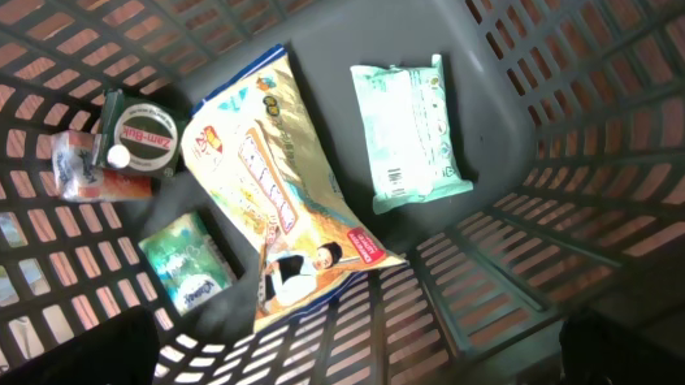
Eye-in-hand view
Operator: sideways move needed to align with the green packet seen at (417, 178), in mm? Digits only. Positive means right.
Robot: +51
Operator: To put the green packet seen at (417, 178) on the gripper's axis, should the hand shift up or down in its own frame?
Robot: down
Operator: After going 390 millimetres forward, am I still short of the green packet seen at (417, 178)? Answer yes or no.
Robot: no
